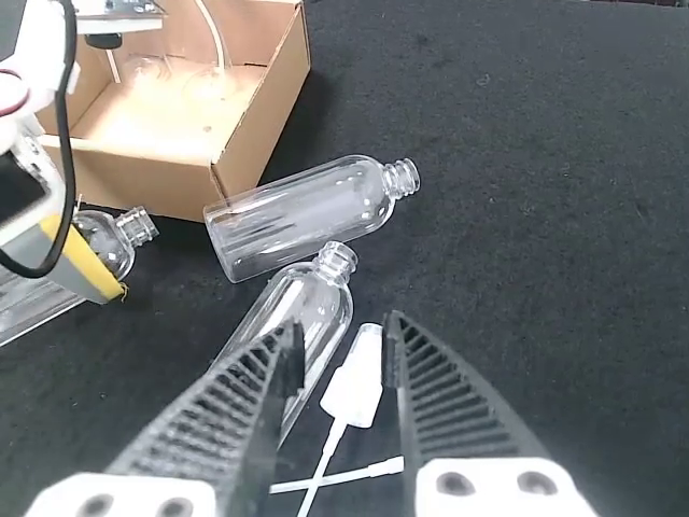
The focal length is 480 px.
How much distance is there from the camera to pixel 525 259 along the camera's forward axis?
247 millimetres

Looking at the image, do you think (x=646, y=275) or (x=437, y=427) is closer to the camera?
(x=437, y=427)

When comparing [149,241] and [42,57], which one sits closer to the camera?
[42,57]

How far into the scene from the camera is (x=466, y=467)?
7.7 cm

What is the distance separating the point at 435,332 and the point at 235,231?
0.355 feet

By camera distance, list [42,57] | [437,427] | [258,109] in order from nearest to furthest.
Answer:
[437,427] → [42,57] → [258,109]

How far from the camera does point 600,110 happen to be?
29.6cm

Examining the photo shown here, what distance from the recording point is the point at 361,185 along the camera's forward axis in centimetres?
24.2

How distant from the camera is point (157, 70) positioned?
1.130 feet

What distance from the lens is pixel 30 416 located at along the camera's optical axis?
0.22 m

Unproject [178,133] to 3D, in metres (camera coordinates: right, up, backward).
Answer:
(-0.112, 0.081, -0.312)

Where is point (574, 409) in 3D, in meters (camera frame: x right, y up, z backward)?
(0.094, -0.064, -0.208)

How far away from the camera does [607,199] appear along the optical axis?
0.26 metres

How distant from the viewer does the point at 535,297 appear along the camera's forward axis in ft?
0.77

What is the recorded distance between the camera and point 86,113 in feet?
1.08

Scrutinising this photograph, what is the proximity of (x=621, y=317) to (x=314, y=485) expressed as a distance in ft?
0.52

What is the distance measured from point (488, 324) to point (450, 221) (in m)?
0.06

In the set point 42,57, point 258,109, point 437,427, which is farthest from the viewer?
point 258,109

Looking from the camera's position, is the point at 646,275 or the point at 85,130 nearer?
the point at 646,275

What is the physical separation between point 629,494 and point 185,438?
7.15 inches

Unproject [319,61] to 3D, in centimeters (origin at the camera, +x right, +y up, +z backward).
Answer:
(-2.4, 13.8, -34.0)

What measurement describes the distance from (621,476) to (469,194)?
15.1 cm

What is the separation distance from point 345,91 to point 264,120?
2.92 inches
